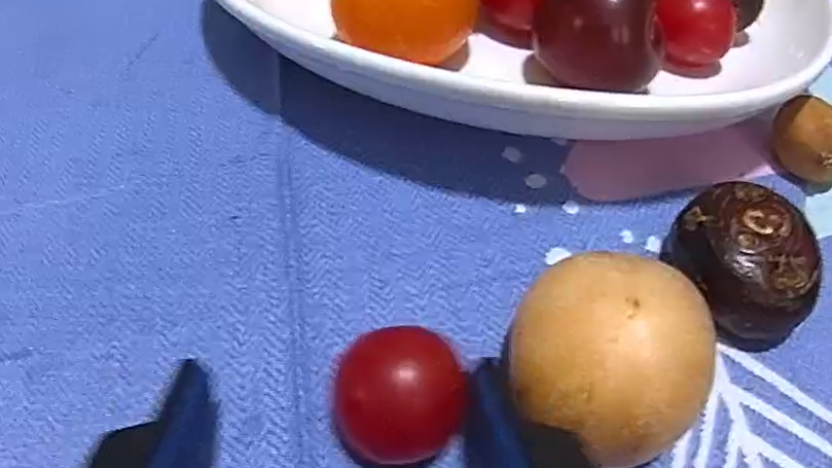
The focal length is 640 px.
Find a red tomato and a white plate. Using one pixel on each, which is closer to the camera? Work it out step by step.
Red tomato: pixel (399, 380), depth ~ 11.0 cm
White plate: pixel (788, 45), depth ~ 18.0 cm
Comparison: 11.0 < 18.0
Closer to the camera: red tomato
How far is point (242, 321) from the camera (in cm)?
15.0
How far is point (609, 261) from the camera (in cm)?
12.0
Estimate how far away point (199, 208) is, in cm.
17.5
